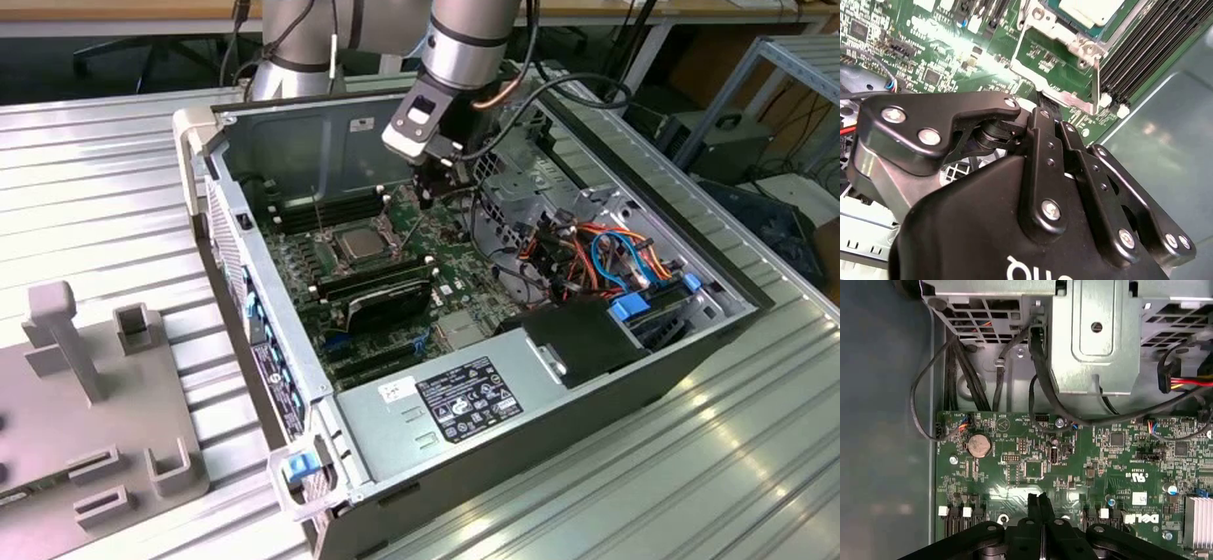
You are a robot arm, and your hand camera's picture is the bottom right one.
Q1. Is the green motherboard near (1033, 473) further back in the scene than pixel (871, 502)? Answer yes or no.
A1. yes

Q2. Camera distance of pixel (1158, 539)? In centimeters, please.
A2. 21.1 cm

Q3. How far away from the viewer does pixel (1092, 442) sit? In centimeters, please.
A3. 21.0 cm

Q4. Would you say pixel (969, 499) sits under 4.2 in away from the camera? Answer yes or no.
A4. no

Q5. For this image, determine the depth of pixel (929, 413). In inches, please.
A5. 7.9 in

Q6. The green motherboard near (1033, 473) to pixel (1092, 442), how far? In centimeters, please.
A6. 6.0 cm

